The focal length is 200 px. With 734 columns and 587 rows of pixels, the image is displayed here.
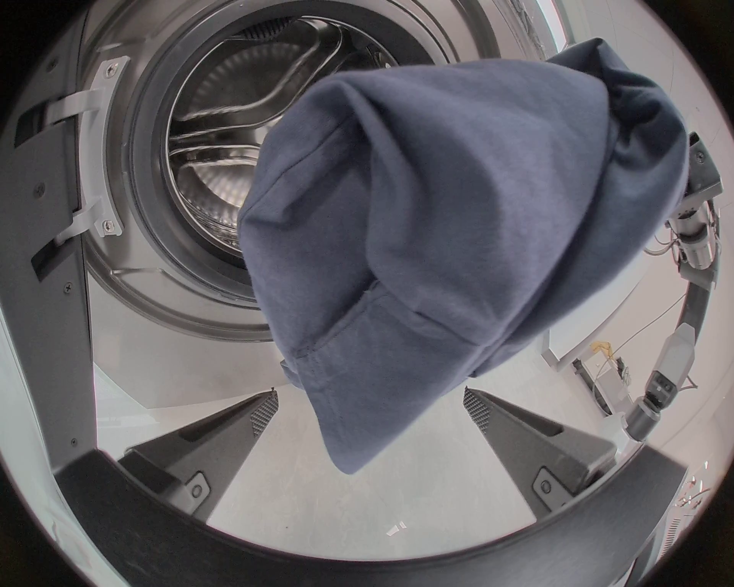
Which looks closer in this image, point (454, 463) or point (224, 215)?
point (224, 215)

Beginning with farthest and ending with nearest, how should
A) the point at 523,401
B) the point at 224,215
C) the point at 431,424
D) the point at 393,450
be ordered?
1. the point at 523,401
2. the point at 431,424
3. the point at 393,450
4. the point at 224,215

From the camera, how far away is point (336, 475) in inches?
13.13

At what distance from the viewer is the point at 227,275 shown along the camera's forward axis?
18.3 cm

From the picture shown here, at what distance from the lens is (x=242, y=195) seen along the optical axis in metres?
0.352

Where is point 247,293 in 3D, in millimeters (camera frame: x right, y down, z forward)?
(-131, 0, 201)

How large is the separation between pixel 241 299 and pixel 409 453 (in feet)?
1.772

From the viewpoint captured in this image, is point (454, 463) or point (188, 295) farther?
point (454, 463)

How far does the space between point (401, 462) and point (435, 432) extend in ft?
0.504

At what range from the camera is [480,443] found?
519 millimetres

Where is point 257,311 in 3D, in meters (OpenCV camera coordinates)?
(-0.133, 0.022, 0.225)

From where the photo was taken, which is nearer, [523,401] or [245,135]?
[245,135]

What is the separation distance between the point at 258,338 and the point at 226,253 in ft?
0.404

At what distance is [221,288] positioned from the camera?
17.7cm

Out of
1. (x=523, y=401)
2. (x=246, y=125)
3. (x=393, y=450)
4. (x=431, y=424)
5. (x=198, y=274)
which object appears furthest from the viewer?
(x=523, y=401)

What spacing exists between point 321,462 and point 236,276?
0.417 metres

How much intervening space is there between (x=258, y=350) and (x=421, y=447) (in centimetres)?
50.0

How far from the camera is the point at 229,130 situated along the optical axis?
250 mm

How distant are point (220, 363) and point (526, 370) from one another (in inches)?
59.83

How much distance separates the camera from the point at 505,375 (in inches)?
34.76

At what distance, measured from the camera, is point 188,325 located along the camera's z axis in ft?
0.580

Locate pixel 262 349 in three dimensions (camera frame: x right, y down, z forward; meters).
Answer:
(-0.158, 0.087, 0.278)

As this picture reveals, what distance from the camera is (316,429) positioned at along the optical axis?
0.395 metres
